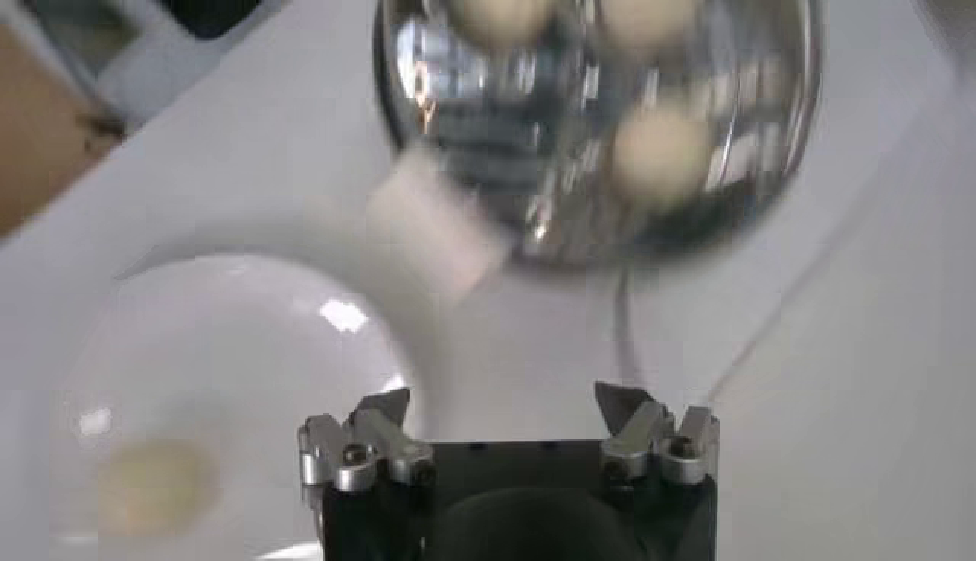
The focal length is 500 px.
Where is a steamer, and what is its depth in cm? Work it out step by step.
Position in the image: (763, 166)
Endpoints: (389, 135), (807, 135)
Apparent size = 807 - 389 = 418 px
Actual size ≈ 27.7 cm
Depth = focal length · actual size / apparent size = 500 · 27.7 / 418 = 33.1 cm
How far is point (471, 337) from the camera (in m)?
0.507
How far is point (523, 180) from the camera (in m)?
0.359
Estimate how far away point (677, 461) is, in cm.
14.7
